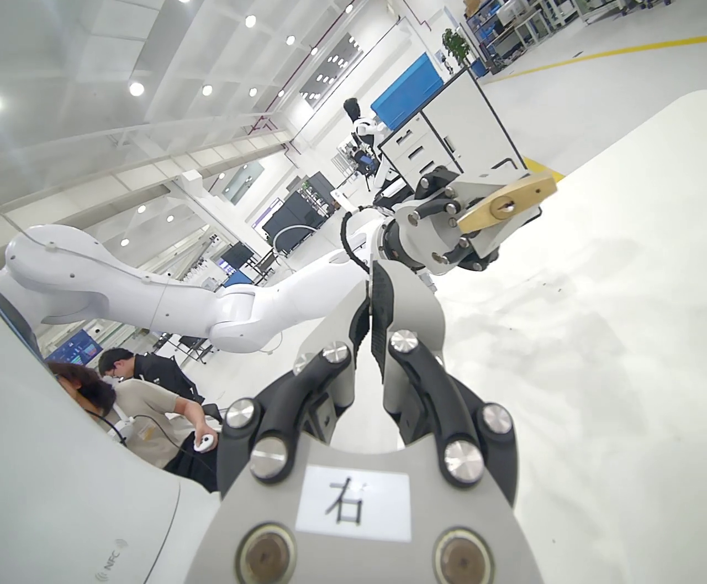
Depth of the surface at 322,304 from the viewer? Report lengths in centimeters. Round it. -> Around 38 centimeters.
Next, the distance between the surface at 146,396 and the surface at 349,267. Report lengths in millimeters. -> Just about 1326 millimeters.
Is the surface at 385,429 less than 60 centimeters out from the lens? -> No
